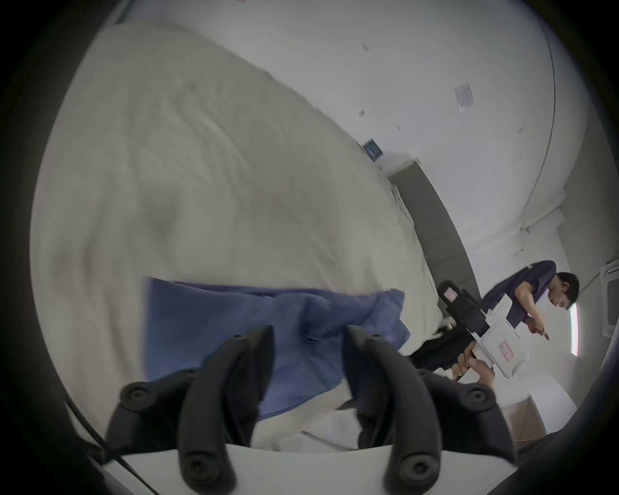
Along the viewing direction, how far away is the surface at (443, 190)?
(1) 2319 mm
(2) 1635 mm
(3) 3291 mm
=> 2
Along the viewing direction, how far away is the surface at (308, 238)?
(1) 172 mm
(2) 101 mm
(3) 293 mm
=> 3
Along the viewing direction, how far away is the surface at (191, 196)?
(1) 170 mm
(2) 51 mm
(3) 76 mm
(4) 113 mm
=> 1
